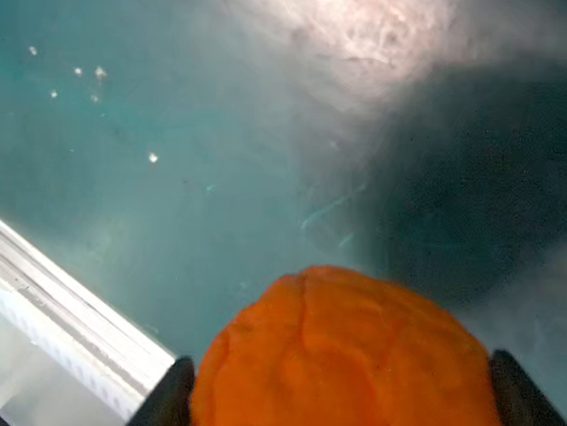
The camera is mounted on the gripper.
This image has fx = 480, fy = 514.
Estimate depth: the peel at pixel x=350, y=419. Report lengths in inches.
The peel at pixel x=350, y=419 sits about 3.0 in away.

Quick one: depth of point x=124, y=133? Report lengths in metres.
The depth is 0.171 m.

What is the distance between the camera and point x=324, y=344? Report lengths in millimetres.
The camera is 83 mm from point x=324, y=344.

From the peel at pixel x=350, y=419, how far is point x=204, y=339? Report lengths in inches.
I'd say 6.4 in.

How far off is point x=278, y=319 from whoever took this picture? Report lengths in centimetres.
8.8 cm from the camera.

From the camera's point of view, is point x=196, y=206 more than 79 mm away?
yes

